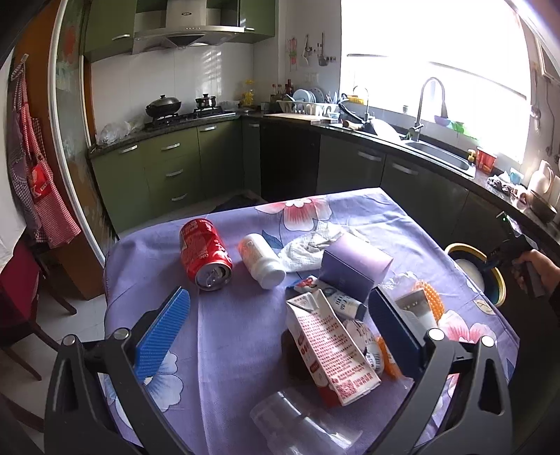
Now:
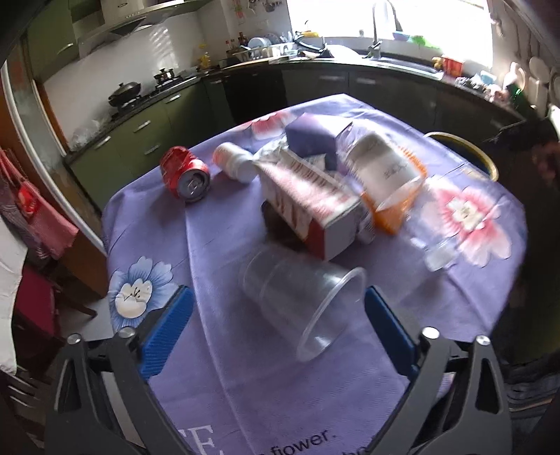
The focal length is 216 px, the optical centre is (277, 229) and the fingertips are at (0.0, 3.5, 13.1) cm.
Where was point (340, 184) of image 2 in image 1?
[366, 356]
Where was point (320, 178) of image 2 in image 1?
[351, 348]
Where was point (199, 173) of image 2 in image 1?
[222, 266]
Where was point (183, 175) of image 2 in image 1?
[205, 266]
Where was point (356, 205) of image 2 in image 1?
[377, 385]
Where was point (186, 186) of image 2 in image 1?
[206, 277]
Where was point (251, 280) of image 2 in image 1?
[264, 420]
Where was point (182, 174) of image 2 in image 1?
[205, 265]
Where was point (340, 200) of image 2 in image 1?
[363, 378]
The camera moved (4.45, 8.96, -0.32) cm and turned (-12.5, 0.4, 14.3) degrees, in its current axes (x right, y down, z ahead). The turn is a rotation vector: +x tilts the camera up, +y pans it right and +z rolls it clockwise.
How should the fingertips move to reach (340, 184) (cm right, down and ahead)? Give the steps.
Match in image 1: (366, 356)
Lens distortion: too large to triangulate
Depth by eye ≈ 16.8 cm
Right of the camera ≈ 5.1 cm
Down from the camera ≈ -3.6 cm
Offset = (right, down, depth) - fingertips = (5.1, -3.6, 16.8) - (0.0, 3.5, 13.1) = (5.1, -7.1, 3.7) cm
Would closing now pinch that exact spot? no
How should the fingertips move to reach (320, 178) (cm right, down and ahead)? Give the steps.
Match in image 1: (351, 348)
Lens distortion: too large to triangulate
Depth by eye ≈ 17.7 cm
Right of the camera = (x - centre x) · depth / focal length = (320 - 277) · 17.7 / 216 = 3.5 cm
Down from the camera = (y - centre y) · depth / focal length = (178 - 229) · 17.7 / 216 = -4.2 cm
Offset = (right, down, depth) - fingertips = (3.5, -4.2, 17.7) - (0.0, 3.5, 13.1) = (3.5, -7.7, 4.6) cm
Would closing now pinch that exact spot? no
